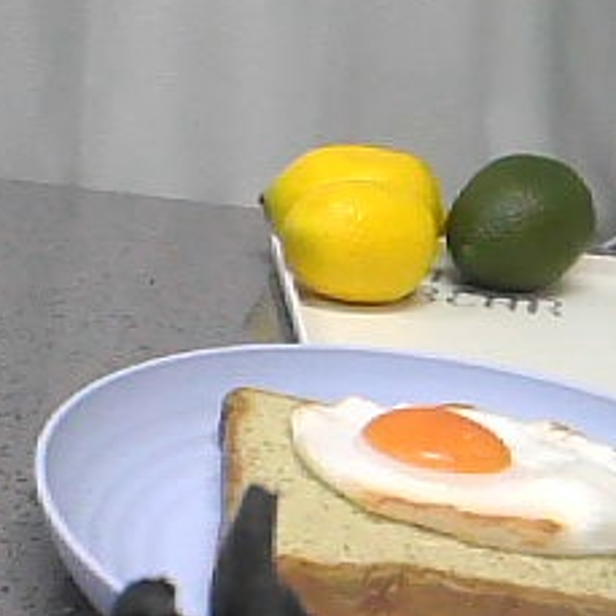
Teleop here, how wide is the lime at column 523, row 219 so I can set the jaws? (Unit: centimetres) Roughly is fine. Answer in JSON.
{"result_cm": 7}
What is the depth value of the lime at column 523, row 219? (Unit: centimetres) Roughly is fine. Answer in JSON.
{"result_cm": 63}
